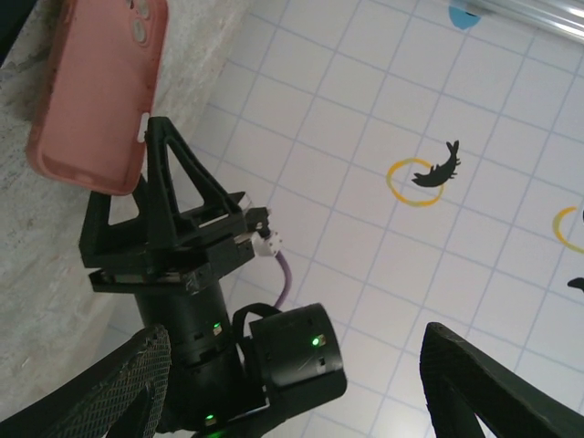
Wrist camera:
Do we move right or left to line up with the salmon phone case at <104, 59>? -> Left.
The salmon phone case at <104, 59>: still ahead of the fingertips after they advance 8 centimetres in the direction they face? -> Yes.
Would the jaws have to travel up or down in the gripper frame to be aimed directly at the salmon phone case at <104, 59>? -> Up.
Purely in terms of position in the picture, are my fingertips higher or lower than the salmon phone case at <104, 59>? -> Lower.
